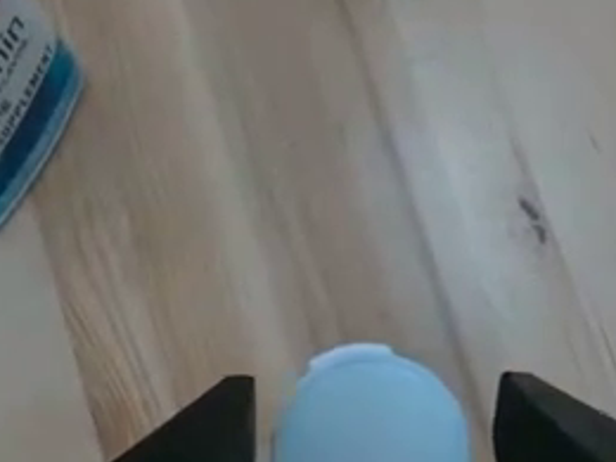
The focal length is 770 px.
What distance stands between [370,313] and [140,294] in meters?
0.049

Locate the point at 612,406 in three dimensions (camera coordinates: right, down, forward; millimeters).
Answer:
(64, 37, 161)

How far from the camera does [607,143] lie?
171 millimetres

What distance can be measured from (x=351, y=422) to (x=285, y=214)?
7.6cm

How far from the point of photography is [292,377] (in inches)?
6.36

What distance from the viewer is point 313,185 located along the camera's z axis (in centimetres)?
16.9

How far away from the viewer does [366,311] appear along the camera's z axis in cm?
16.4

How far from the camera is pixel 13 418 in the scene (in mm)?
160

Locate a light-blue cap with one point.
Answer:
[370, 448]

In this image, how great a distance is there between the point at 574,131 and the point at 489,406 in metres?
0.063

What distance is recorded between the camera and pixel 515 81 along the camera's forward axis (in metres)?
0.173

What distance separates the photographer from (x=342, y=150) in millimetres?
170

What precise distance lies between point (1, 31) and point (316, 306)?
8.0 centimetres

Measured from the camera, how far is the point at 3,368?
16.2 cm

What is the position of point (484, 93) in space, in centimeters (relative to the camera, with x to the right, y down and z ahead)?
(3.9, -3.0, 17.3)
